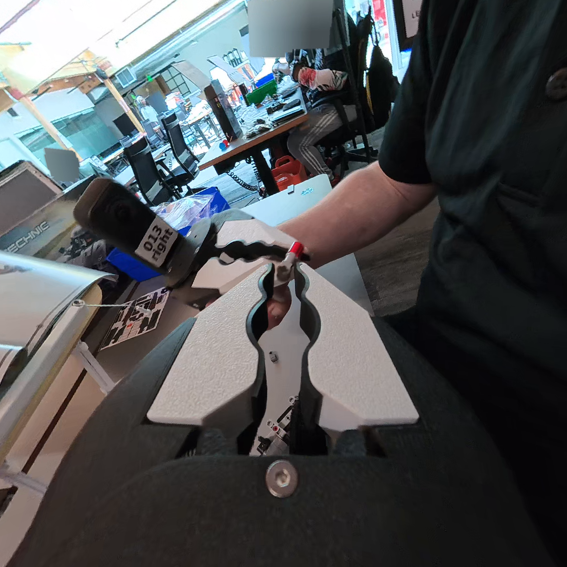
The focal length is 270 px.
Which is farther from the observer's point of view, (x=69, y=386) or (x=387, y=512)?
(x=69, y=386)

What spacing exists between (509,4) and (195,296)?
0.26 meters

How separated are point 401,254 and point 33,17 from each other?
22.354ft

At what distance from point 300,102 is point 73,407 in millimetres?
2079

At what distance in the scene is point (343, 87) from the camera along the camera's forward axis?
1.83 metres

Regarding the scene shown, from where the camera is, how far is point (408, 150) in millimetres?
313

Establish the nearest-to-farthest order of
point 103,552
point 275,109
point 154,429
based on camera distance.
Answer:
point 103,552 < point 154,429 < point 275,109

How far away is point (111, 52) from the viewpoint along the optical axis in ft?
17.04

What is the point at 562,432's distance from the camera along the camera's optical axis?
0.16 metres

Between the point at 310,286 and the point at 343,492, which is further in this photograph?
the point at 310,286

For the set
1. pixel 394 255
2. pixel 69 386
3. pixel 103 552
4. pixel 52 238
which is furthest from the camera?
pixel 394 255

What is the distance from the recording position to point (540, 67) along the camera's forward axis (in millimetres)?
137

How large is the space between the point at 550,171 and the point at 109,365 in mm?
661

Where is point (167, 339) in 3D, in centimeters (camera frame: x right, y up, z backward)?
(-3.7, -1.8, -8.5)

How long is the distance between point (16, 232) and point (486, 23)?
799mm

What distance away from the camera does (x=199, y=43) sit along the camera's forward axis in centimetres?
519.5

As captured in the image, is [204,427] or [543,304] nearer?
[204,427]

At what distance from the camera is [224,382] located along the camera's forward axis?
7.0cm

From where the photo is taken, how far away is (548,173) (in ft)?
0.45

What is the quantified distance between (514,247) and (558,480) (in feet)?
0.55

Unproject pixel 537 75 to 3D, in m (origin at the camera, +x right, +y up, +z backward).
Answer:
(0.128, 0.104, -0.138)

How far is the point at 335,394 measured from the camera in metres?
0.07

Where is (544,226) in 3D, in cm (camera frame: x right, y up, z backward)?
(14.0, 3.0, -14.4)
